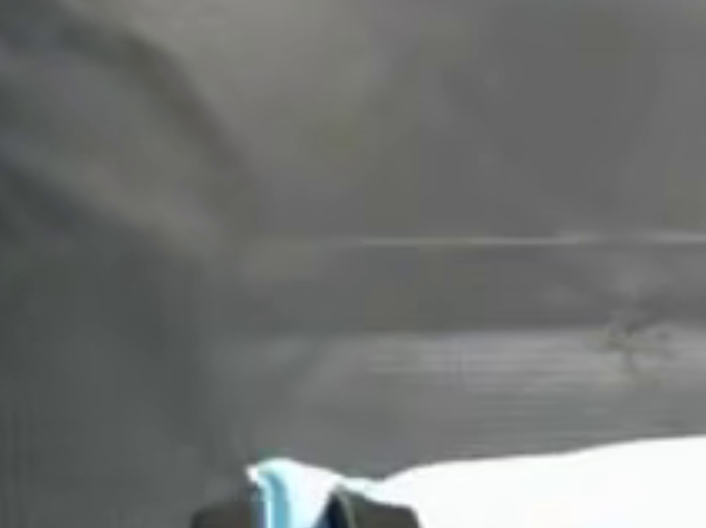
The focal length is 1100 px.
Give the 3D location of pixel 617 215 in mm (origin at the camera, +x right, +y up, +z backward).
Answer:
(75, 14, -322)

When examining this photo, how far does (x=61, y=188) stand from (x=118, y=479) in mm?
88

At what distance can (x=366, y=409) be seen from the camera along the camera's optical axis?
0.255 m

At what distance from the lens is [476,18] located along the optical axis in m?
0.377

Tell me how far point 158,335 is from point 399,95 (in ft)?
0.403

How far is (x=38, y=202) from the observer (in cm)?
27.6

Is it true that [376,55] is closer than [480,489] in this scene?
No

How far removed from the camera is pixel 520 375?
273mm

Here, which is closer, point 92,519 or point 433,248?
point 92,519

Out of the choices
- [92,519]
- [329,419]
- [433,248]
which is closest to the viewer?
[92,519]

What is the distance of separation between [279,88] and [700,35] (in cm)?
16.4

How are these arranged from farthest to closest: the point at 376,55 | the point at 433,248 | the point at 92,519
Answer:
the point at 376,55 → the point at 433,248 → the point at 92,519

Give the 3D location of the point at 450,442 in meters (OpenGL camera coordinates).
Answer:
(0.022, -0.041, -0.254)

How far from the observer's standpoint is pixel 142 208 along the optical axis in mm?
283

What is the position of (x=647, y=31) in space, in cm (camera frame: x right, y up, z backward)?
(10.2, 8.1, -39.5)

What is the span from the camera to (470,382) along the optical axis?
0.877 ft

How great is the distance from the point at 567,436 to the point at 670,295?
6.3 cm

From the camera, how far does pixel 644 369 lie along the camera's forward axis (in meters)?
0.283

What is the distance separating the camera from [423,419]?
0.841 ft

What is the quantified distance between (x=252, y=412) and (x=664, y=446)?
0.321 feet

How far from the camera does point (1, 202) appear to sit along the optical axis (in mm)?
273

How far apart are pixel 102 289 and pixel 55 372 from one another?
0.028 metres
